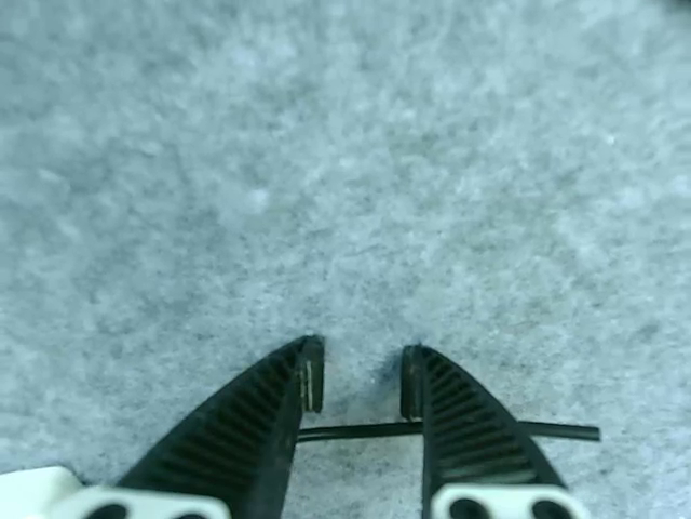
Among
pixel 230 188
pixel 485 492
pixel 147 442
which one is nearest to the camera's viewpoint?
pixel 485 492

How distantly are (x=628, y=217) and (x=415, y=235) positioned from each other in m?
0.044

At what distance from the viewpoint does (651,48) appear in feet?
0.279

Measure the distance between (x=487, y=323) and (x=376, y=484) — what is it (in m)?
0.065

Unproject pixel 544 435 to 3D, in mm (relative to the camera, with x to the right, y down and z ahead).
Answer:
(50, 47, 132)

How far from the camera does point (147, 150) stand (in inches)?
3.58

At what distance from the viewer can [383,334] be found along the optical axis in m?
0.116

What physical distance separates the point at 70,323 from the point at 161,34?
69 mm

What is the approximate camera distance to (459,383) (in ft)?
0.331

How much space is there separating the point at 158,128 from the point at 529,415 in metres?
0.115

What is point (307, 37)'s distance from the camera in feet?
0.270

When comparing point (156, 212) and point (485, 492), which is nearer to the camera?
point (485, 492)

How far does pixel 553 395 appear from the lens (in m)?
0.129

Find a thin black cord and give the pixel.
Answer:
[356, 429]

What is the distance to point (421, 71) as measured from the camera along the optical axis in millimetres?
86

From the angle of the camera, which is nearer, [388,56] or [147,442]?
[388,56]

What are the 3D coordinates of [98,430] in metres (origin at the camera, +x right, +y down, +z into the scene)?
(-0.068, 0.045, 0.129)

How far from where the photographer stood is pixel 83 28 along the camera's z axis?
0.262 ft
